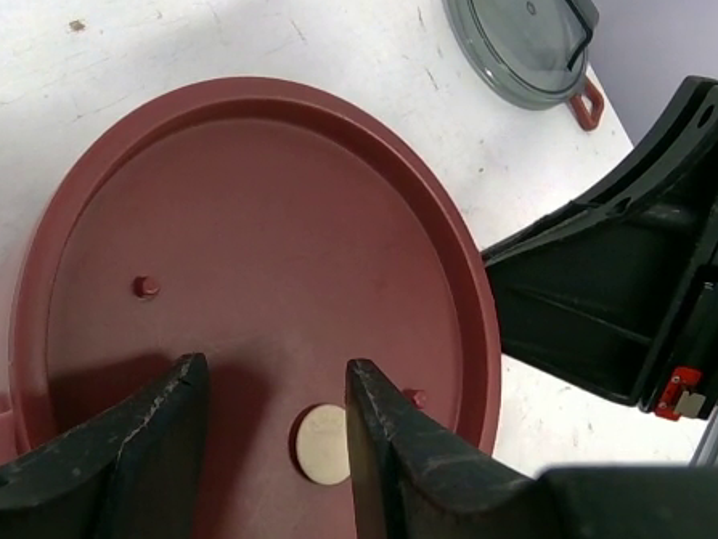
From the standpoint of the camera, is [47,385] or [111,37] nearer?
[47,385]

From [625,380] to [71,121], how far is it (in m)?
0.247

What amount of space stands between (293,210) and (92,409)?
76mm

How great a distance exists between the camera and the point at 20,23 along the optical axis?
26.7 centimetres

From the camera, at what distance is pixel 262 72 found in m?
0.344

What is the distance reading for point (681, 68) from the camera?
563 millimetres

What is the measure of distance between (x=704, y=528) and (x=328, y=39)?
1.240 feet

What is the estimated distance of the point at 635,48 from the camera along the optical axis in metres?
0.574

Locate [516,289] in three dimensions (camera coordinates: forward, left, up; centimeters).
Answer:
(22.5, -5.4, -0.7)

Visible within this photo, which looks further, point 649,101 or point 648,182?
point 649,101

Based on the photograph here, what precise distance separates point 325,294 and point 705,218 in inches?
4.36

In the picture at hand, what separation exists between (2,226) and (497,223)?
30.6cm

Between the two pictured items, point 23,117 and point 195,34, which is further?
point 195,34

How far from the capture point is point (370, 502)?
0.307ft

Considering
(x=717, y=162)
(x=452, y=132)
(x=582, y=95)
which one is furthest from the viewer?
(x=582, y=95)

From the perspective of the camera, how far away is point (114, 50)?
293mm

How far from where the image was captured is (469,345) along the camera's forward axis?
20.4cm

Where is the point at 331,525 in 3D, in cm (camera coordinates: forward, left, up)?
(16.3, 0.7, -6.8)

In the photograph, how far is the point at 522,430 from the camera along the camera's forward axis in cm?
41.2

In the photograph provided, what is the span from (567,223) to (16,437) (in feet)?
0.594

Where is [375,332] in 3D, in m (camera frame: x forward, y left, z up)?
(0.186, -0.004, -0.019)

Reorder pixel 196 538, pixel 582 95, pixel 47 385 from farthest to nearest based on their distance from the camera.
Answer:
1. pixel 582 95
2. pixel 196 538
3. pixel 47 385

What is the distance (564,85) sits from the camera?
0.495m
